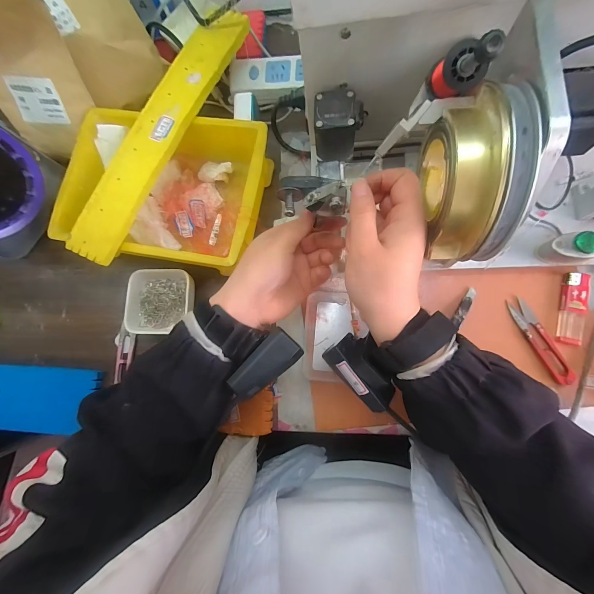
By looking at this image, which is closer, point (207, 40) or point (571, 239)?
point (571, 239)

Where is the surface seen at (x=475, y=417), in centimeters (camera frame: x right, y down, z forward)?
(12.8, 8.6, 21.0)

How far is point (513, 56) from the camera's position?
0.193 meters

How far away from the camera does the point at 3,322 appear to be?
0.443 metres

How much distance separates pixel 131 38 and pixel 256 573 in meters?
0.555

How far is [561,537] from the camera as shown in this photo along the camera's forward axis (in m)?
0.184

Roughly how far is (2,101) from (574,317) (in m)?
0.771

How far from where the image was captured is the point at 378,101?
324 mm

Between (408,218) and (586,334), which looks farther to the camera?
(586,334)

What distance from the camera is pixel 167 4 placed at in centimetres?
40.0

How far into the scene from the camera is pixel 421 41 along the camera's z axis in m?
0.257

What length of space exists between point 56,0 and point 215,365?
0.447 m

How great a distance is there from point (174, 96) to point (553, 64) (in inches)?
14.14

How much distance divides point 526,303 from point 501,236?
198mm

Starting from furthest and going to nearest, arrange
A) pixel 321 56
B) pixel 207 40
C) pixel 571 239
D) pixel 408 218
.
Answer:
pixel 207 40 > pixel 571 239 > pixel 321 56 > pixel 408 218

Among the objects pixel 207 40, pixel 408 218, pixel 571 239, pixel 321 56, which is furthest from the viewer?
pixel 207 40

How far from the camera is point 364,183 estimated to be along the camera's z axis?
23.1cm

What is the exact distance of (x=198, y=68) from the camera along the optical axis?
1.163 feet

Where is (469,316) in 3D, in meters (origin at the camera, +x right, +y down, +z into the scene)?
(0.204, 0.023, 0.347)

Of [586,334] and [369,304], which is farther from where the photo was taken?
[586,334]

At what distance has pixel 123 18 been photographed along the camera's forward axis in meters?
0.355

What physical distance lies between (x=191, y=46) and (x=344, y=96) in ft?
0.726

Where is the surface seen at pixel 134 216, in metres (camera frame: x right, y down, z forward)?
(-0.192, -0.095, 0.345)
